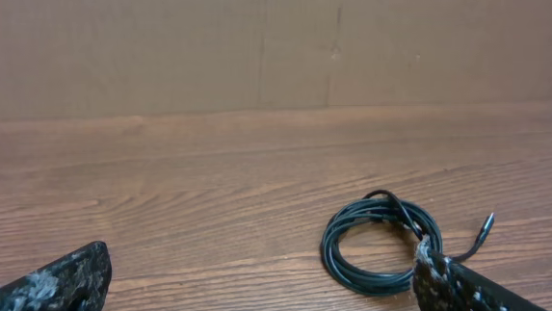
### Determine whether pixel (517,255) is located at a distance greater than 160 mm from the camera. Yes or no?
Yes

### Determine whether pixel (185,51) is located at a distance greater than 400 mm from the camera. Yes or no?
Yes

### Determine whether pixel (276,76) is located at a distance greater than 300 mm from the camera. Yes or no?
Yes

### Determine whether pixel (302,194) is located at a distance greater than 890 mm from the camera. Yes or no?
No

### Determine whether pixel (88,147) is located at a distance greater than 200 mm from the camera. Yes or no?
Yes

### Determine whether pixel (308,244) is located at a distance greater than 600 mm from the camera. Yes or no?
No

